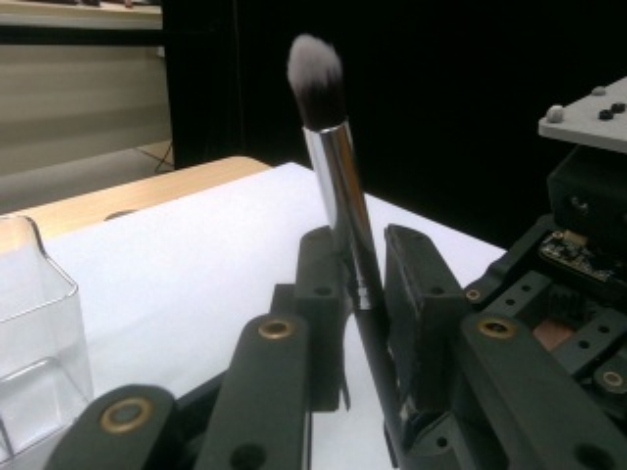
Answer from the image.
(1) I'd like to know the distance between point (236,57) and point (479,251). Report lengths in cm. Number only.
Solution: 115.3
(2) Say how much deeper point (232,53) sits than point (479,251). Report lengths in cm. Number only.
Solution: 87.8
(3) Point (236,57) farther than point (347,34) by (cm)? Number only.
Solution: 30.5
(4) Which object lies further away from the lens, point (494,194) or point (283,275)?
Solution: point (494,194)
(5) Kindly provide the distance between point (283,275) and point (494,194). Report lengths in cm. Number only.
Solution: 70.9
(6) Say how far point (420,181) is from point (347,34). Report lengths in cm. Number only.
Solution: 40.9
